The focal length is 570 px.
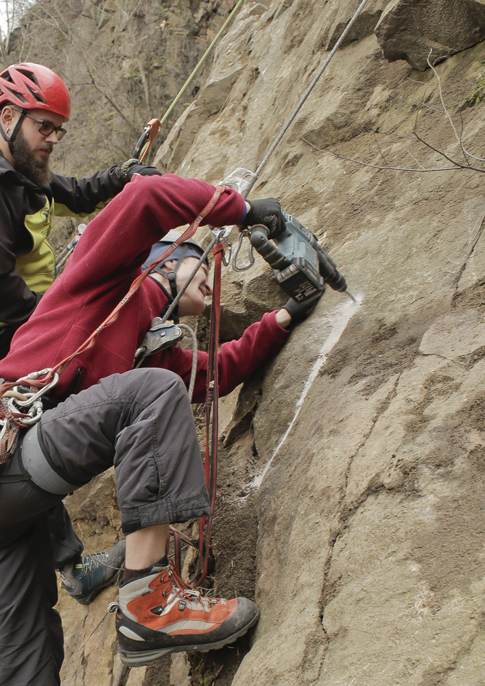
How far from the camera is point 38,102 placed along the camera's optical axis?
3238 millimetres

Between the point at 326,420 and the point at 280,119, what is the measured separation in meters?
2.81

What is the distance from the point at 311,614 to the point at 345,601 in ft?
0.50

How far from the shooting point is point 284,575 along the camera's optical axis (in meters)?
2.09

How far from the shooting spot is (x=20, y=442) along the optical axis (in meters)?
2.09

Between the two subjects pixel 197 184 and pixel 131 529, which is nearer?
pixel 131 529

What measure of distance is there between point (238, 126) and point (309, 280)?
2.90m

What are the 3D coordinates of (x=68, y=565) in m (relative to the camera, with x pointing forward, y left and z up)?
(3.13, 0.96, -1.23)

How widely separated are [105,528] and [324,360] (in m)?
1.97

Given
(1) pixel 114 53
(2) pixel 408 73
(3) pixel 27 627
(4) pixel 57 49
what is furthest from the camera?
(4) pixel 57 49

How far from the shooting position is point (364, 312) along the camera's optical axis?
2.66 metres

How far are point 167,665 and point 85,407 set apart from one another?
4.43ft

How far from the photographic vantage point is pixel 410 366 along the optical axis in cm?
219

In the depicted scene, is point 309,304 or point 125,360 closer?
point 125,360

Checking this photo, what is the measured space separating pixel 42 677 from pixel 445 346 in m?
2.06

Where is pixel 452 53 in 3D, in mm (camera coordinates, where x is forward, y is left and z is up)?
(3074, -1138, 1567)

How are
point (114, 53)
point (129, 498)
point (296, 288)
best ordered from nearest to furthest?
1. point (129, 498)
2. point (296, 288)
3. point (114, 53)

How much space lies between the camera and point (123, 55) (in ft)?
31.7

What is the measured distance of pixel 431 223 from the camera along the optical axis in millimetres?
2656

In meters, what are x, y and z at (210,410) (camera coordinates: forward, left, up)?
(3.03, 0.17, -0.36)

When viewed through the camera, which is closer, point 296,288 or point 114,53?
point 296,288

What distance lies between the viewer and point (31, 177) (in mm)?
3254

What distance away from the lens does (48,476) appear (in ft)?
6.68
